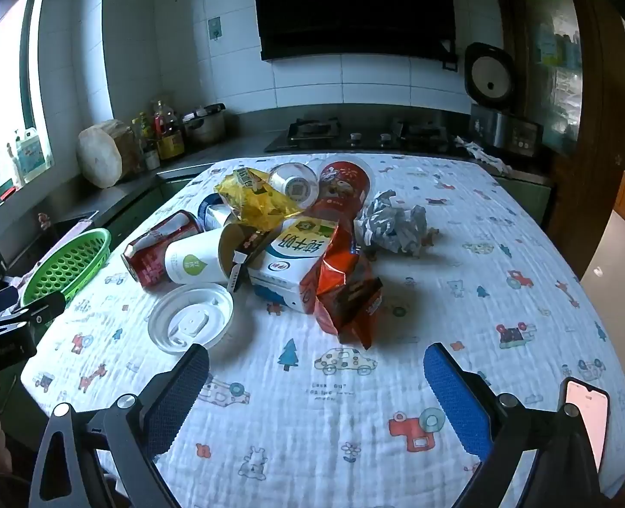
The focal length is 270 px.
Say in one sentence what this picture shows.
A pile of cans, wrappers, a paper cup and other packaging sits on a patterned cloth in a kitchen, with black gripper jaws in the foreground.
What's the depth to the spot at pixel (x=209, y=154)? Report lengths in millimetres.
983
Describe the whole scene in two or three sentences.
A table covered with a white cloth printed with cars, trees and animals holds a heap of drink cans, crumpled wrappers, a paper cup and a white plastic lid. A green basket sits at the left edge, and a phone-like device is at the lower right. Behind the table is a dark kitchen counter with a stove, bottles and a white tiled wall.
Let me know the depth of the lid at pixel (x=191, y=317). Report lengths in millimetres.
252
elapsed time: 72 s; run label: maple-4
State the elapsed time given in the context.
72 s
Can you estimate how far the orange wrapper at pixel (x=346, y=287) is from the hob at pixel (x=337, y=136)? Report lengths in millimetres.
903
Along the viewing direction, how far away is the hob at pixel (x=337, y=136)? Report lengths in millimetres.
964
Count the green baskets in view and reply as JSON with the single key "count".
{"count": 1}
